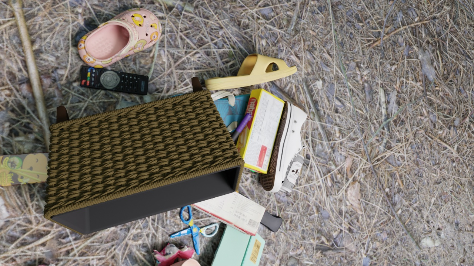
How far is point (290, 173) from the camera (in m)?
0.917
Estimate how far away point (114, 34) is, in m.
0.696
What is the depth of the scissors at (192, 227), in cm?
82.2
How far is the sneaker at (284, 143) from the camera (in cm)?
91.1
